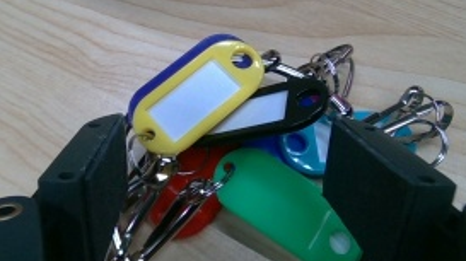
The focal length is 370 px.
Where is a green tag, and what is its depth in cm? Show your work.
Pixel: (267, 193)
Edges: (221, 160), (357, 257)
Apparent size = sqrt((357 - 221)^2 + (257 - 160)^2) = 167 px
Physical size ≈ 4.9 cm
Distance = focal length * physical size / apparent size = 370 * 4.9 / 167 = 10.9 cm
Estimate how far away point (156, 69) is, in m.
0.155
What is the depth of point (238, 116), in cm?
11.7
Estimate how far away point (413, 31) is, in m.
0.156
